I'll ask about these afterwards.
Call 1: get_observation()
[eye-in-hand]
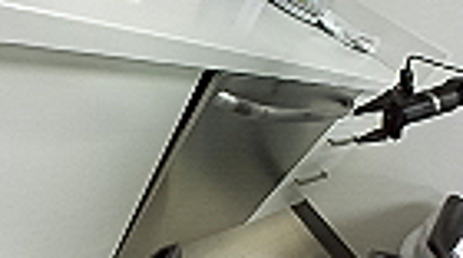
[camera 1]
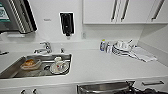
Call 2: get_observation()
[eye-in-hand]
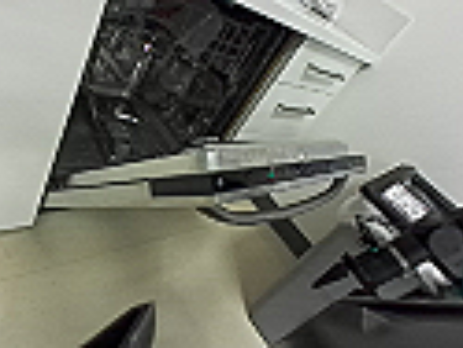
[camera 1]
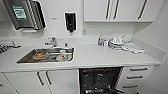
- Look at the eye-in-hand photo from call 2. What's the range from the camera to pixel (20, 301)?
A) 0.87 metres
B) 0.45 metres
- A
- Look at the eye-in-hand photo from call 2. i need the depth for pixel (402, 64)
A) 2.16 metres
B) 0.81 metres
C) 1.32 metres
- C
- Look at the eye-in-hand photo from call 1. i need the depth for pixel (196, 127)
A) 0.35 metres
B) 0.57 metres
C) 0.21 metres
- B
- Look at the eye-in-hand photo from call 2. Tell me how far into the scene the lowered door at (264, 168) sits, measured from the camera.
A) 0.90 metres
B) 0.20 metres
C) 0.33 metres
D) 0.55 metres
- D
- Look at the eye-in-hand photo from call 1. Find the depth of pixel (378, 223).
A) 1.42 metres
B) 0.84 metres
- A
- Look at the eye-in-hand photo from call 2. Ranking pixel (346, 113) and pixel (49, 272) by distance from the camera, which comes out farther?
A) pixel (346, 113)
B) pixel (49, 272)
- A
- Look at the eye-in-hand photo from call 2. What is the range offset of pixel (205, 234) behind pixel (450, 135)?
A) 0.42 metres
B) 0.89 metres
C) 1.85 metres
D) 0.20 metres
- D
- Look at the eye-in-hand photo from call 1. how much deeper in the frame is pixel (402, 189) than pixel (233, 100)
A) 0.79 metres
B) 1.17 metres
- A
